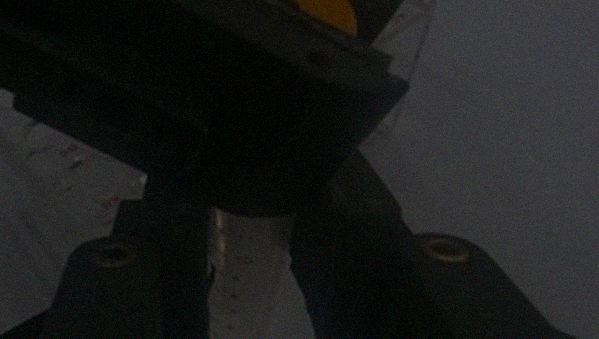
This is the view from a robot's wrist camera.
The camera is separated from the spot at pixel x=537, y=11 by 0.327 metres.
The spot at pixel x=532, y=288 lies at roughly 0.219 metres from the camera.
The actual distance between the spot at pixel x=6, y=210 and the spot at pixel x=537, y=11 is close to 0.298 metres.
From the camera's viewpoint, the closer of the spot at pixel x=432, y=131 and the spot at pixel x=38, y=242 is the spot at pixel x=38, y=242.
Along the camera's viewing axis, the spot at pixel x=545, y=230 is 0.236 metres out.
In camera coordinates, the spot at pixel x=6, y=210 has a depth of 0.217 metres.
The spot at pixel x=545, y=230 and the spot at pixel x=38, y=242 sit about 0.205 metres from each other.
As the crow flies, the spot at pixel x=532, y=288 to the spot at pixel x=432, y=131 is 0.082 metres.
